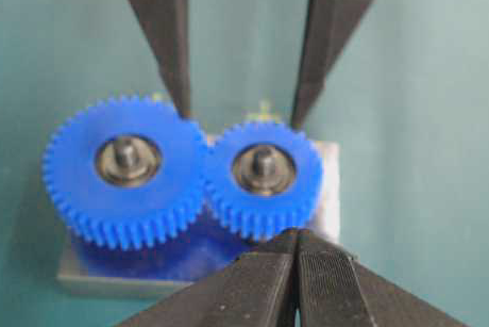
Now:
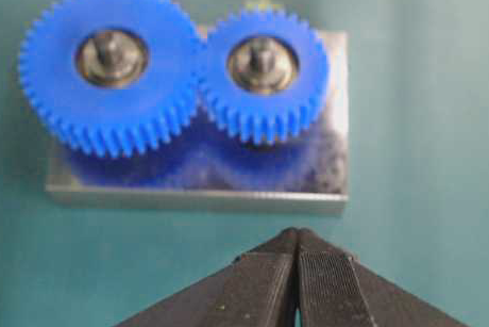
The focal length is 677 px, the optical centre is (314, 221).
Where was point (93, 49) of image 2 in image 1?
[111, 152]
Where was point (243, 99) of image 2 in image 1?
[246, 199]
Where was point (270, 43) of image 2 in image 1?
[271, 150]
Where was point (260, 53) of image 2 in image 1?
[262, 159]
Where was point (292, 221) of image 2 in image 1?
hidden
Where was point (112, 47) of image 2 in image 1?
[128, 151]
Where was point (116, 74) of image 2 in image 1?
[131, 174]
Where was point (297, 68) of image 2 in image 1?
[294, 173]
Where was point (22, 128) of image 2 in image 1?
[38, 223]
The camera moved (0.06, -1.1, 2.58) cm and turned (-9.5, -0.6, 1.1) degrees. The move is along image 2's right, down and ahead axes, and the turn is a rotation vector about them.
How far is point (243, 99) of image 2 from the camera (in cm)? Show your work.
In image 1: (246, 199)
Lens distortion: small
Without the rotation = (246, 199) rotated by (9.5, 0.6, -1.1) degrees = (250, 86)
Disparity in y = 86 − 99 = -13 px
Pixels from centre = 86 − 221 = -135 px
Depth = (focal length × move down − pixels from centre × move ahead) / disparity = (677 × (-1.1) − (-135) × 2.58) / (-13) = (-744.7 − (-348.3)) / (-13) = -396.4 / (-13) = 30.5 cm
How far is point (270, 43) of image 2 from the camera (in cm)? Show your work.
In image 1: (271, 150)
Lens distortion: small
Without the rotation = (271, 150) rotated by (9.5, 0.6, -1.1) degrees = (274, 34)
Disparity in y = 34 − 43 = -9 px, too small to triangulate
Depth ≈ 30.1 cm
